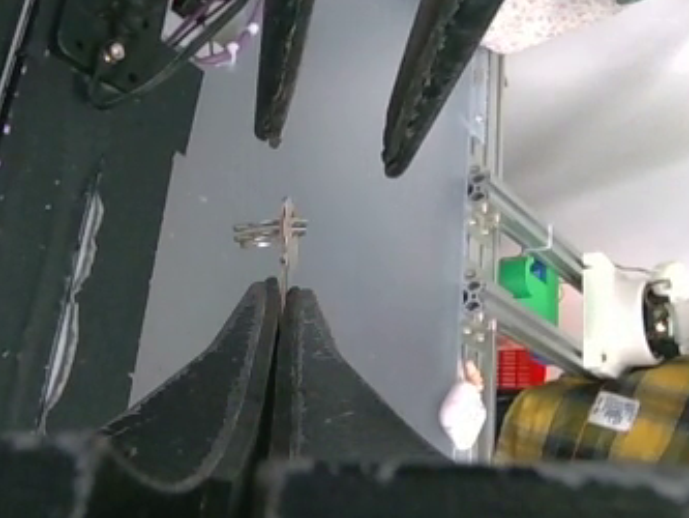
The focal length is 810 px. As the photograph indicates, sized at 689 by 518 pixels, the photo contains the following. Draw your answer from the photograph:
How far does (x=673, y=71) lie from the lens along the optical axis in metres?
1.287

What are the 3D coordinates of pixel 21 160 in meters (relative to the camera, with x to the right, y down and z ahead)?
(-0.176, -0.054, 0.433)

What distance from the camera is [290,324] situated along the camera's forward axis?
0.396 ft

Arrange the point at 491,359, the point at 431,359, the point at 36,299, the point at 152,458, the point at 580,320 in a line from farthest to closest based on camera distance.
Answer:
1. the point at 580,320
2. the point at 491,359
3. the point at 431,359
4. the point at 36,299
5. the point at 152,458

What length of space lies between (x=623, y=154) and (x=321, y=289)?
107.7cm

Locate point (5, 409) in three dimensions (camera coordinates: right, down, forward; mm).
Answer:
(-173, 76, 411)

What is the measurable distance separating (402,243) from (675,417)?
425 mm

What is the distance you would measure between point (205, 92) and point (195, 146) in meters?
0.042

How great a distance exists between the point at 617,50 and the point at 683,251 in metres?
0.797

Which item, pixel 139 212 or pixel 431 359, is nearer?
pixel 139 212

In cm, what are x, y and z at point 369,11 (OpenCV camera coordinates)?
(2.3, -23.2, 75.0)

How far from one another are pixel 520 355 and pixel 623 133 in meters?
0.581

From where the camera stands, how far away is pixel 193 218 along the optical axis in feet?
1.740

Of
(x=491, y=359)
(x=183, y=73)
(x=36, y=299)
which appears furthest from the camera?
(x=491, y=359)

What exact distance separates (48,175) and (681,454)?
29.71 inches

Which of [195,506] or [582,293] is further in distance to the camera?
[582,293]

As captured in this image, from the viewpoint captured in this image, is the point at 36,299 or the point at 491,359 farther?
the point at 491,359

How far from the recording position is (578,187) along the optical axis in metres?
1.687

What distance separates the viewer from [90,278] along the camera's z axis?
459mm

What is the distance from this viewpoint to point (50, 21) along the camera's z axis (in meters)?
0.456

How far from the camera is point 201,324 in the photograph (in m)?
0.526

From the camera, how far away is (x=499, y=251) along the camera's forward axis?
0.901 m

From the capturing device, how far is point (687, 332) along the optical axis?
995 millimetres
